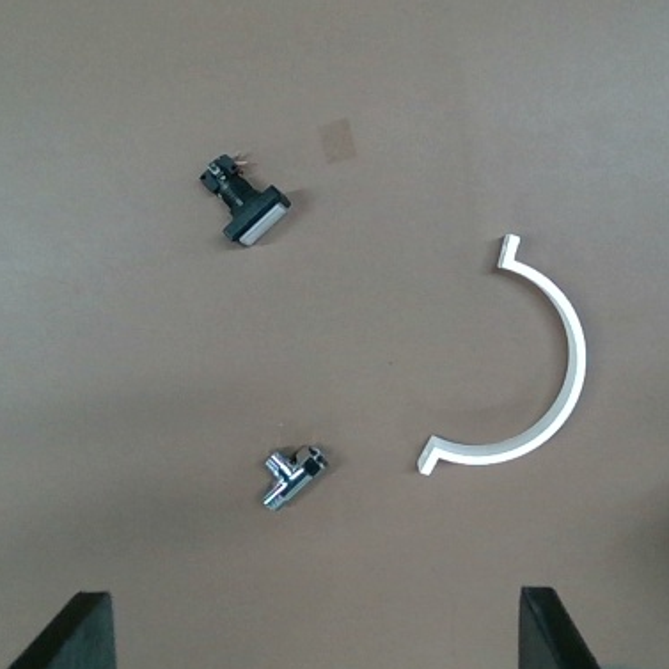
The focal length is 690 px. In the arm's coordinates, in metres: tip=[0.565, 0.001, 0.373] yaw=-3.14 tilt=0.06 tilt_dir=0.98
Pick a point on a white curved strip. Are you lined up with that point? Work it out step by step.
White curved strip: pixel (575, 364)
Where the gripper would land: (368, 355)
Gap right in the image ≈ 0.158 m
Gap up in the image ≈ -0.007 m
Image right, in the arm's axes = (cos(yaw), sin(yaw)) = (cos(-3.14), sin(-3.14)) = (-1.000, -0.002)
Image up, in the arm's axes = (-sin(yaw), cos(yaw)) = (0.002, -1.000)
Move = gap right · image right + gap up · image up = 0.158 · (-1.000, -0.002) + (-0.007) · (0.002, -1.000) = (-0.158, 0.007) m
Target = tip + move = (0.565, 0.001) + (-0.158, 0.007) = (0.407, 0.008) m
Distance to move = √((-0.158)² + 0.007²) = 0.158 m
Lined up (within 0.02 m)? 0.158 ≥ 0.02, so no
